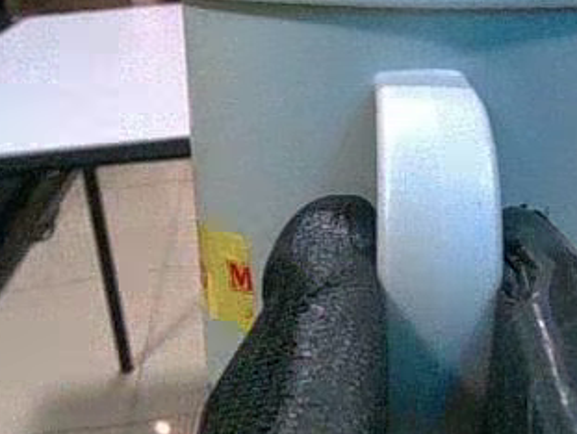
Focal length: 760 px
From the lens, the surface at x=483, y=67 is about 4 inches away.
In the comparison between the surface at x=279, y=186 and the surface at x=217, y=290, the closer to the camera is the surface at x=279, y=186.
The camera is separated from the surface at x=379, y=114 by 3 inches.
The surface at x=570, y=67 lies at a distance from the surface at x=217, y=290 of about 3 inches.
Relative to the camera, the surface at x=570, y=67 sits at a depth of 4 inches.
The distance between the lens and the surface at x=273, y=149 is 4 inches.
